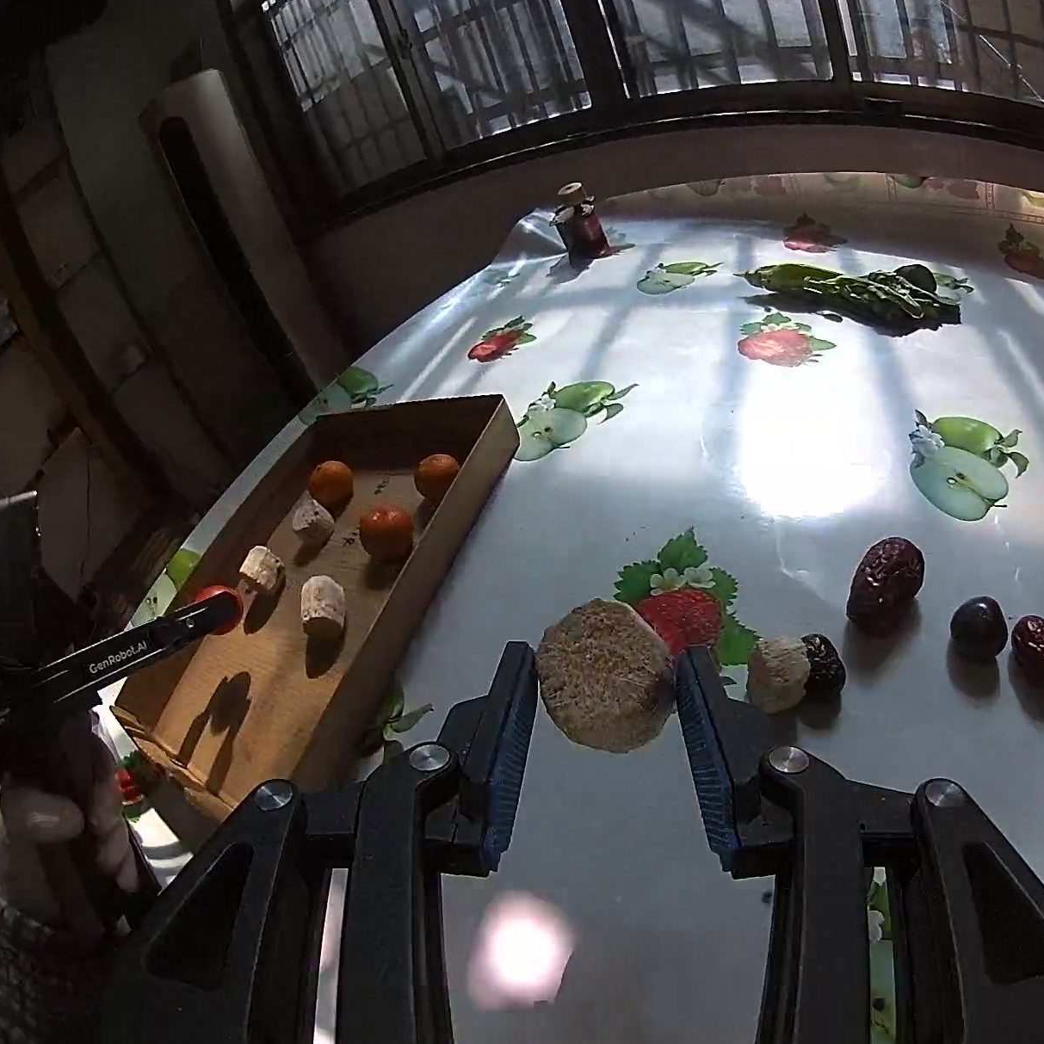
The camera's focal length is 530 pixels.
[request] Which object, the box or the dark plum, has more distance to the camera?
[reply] The box
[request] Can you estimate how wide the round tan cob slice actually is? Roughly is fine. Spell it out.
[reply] Twenty-nine millimetres
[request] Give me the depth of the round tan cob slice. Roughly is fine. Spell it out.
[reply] One hundred five millimetres
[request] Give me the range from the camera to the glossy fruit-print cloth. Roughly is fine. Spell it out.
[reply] Two hundred eighty millimetres
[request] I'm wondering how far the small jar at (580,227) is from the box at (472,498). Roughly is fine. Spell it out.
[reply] Four hundred seventy-four millimetres
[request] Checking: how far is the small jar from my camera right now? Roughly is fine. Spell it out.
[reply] Six hundred four millimetres
